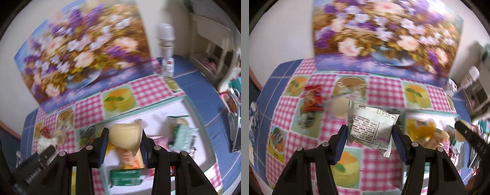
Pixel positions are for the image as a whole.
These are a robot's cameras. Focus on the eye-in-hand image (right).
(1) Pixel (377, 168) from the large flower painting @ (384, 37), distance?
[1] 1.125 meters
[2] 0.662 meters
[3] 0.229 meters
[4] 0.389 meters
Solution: [4]
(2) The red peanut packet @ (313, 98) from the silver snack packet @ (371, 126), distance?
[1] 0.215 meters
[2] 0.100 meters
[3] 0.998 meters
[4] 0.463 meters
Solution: [1]
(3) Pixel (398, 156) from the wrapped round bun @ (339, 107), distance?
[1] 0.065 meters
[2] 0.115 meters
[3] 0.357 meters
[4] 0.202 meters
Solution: [4]
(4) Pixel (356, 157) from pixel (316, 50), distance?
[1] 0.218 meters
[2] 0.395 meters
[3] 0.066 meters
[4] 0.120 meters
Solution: [2]
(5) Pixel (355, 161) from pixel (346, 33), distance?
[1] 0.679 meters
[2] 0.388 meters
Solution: [2]
